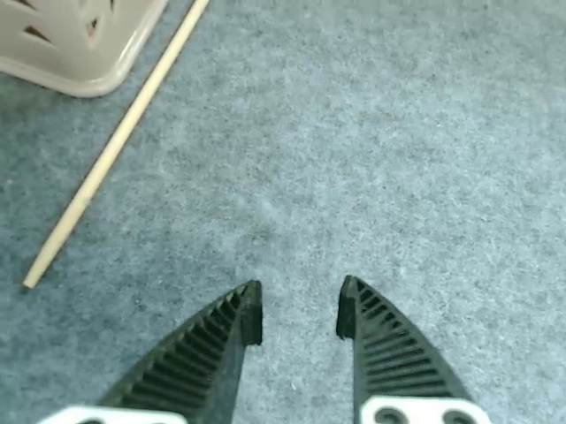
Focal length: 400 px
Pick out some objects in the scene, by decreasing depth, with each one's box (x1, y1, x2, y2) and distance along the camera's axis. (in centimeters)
- beige plastic basket: [0, 0, 168, 97], 15.9 cm
- wooden stick: [23, 0, 209, 289], 15.9 cm

